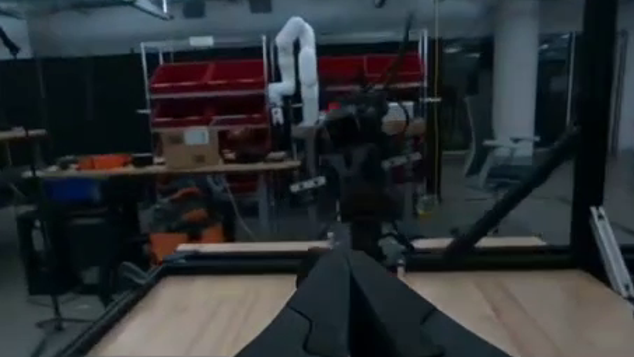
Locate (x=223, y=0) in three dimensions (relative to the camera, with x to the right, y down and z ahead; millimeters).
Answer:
(-1004, -1896, 4904)

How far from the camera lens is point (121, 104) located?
4243 millimetres

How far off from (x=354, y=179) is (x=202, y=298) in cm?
31.7

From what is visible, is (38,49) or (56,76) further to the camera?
(38,49)

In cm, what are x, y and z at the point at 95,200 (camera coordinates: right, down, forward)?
(-156.9, 16.1, 317.9)

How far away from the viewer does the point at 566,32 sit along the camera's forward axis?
441.5 cm

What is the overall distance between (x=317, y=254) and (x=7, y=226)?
4191mm

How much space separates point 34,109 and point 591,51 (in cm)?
466.2

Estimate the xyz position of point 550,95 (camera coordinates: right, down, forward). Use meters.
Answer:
(2.203, -0.774, 4.312)

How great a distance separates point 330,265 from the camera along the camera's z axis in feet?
0.31

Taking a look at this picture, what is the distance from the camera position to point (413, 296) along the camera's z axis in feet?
0.26

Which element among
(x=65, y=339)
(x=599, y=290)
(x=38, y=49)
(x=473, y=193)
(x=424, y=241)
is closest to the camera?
(x=599, y=290)

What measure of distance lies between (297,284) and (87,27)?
16.379 feet

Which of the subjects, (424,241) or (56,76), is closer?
(424,241)

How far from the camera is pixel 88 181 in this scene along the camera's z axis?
3153 mm

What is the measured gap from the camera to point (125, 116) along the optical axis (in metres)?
4.24

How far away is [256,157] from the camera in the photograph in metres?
3.15

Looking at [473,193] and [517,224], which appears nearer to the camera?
[517,224]

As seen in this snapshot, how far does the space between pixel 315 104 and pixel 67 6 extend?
347.4cm

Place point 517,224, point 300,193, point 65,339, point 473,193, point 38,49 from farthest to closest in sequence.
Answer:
point 38,49, point 473,193, point 517,224, point 65,339, point 300,193

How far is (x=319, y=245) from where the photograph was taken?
2.948 ft

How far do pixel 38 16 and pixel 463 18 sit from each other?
14.555ft

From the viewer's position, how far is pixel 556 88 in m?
4.31
